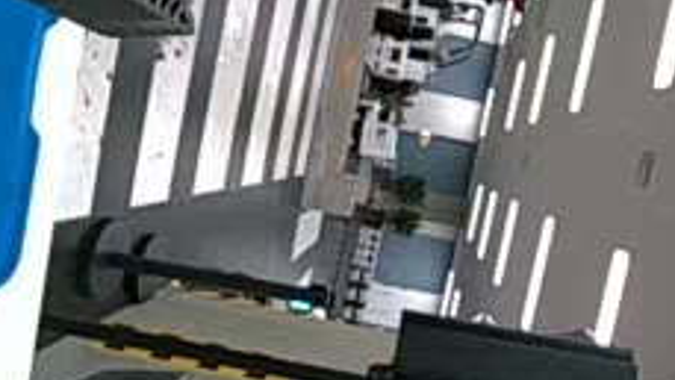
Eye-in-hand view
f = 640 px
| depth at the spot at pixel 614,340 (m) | 4.2 |
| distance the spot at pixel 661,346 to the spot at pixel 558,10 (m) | 6.2 |
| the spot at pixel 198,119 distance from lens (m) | 3.4 |
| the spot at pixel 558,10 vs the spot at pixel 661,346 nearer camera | spot at pixel 661,346 |
